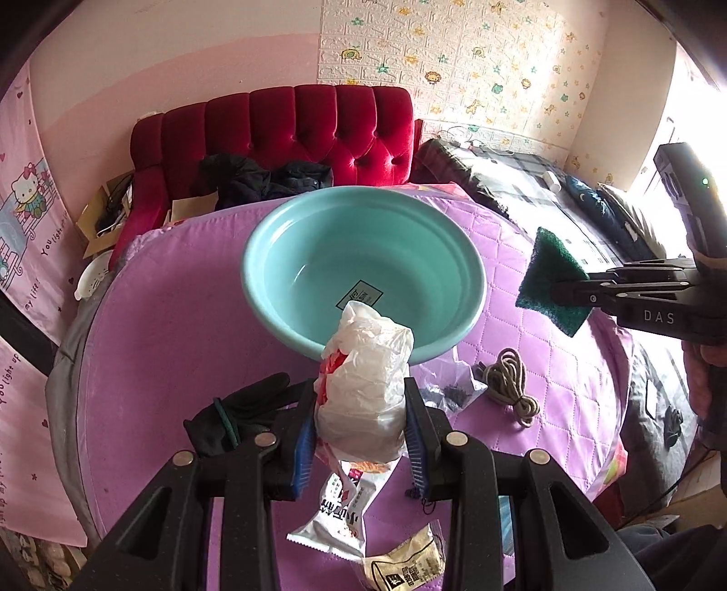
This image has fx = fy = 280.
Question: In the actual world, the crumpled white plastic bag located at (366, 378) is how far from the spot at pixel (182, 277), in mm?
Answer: 389 millimetres.

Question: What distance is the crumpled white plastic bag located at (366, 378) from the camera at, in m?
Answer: 0.095 metres.

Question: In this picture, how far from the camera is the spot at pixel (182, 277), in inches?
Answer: 14.3 inches.

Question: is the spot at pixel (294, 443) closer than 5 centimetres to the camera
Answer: No.

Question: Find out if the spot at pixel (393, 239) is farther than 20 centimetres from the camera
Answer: Yes.

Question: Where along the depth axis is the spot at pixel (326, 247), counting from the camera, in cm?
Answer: 39.5 centimetres.

